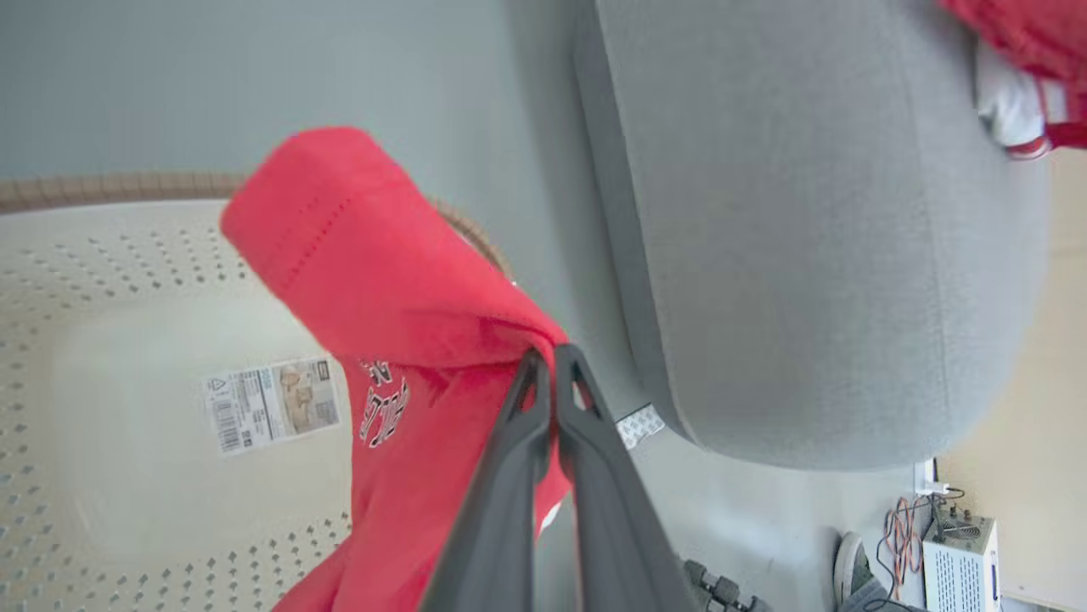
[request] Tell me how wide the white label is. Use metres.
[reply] 0.058 m
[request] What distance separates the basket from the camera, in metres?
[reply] 0.225 m
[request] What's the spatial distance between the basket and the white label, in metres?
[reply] 0.127 m
